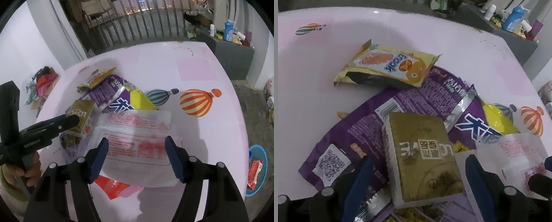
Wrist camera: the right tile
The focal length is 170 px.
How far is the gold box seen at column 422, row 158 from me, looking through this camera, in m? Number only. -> 0.107
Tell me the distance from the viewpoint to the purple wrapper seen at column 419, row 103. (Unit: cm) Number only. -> 17.7
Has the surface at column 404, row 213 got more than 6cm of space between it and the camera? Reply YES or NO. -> YES
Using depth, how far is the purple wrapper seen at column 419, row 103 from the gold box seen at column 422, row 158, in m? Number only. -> 0.080
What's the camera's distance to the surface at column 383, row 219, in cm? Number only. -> 9.6
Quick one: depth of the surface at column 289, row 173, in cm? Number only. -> 10.7
